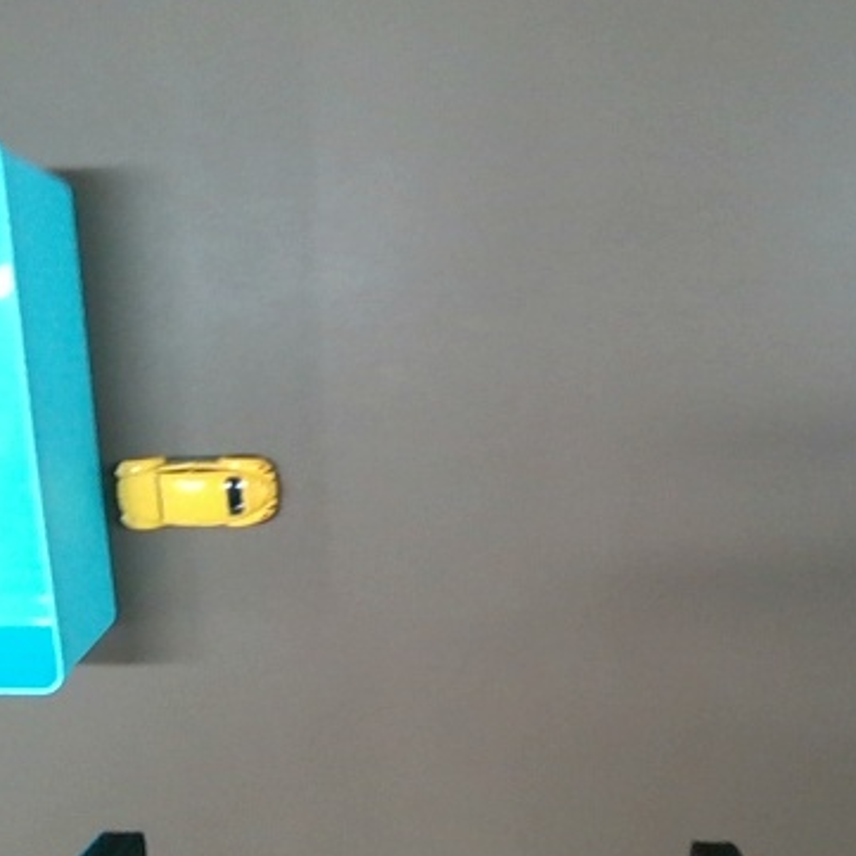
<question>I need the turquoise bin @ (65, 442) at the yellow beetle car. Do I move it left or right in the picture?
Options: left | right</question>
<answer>right</answer>
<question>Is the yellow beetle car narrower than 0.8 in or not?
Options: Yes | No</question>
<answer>No</answer>
